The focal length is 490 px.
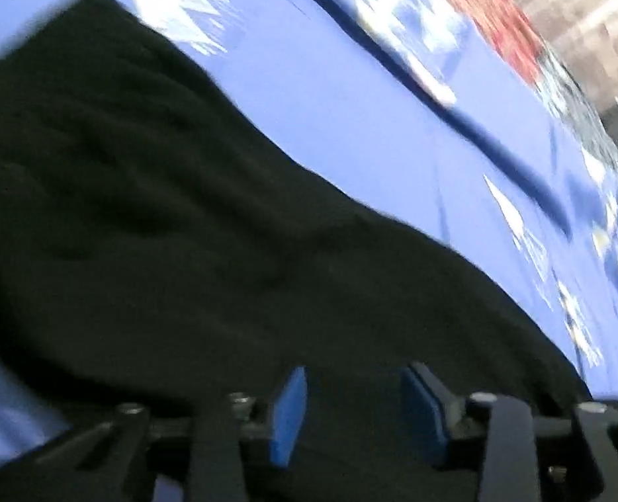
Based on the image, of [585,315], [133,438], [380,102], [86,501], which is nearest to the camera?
[86,501]

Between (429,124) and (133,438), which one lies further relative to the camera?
(429,124)

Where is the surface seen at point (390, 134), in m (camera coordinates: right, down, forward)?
(0.083, -0.121, 0.497)

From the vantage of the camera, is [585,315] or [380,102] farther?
[585,315]

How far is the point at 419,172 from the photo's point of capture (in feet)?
1.630

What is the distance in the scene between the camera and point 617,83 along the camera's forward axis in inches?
52.55

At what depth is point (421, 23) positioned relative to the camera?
2.037 feet

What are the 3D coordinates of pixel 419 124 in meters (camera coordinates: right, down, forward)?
(0.130, -0.153, 0.567)

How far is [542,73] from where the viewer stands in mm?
821

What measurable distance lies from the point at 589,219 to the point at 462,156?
37.4 cm

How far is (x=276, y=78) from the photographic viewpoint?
0.399m

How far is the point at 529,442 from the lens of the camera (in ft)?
0.246

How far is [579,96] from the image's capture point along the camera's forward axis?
100.2cm

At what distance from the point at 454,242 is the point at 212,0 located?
31.8 centimetres

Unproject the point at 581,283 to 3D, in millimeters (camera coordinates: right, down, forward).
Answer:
(434, 51, 700)

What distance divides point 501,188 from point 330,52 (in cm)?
31.9

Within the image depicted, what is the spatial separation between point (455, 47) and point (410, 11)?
0.282ft

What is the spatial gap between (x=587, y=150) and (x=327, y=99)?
0.645 metres

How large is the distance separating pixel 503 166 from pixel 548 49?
53.5 centimetres

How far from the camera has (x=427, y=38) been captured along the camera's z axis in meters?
0.623

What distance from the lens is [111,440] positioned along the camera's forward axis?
0.274 ft

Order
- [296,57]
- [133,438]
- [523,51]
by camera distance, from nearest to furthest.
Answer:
[133,438]
[296,57]
[523,51]

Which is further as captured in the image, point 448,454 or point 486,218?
point 486,218
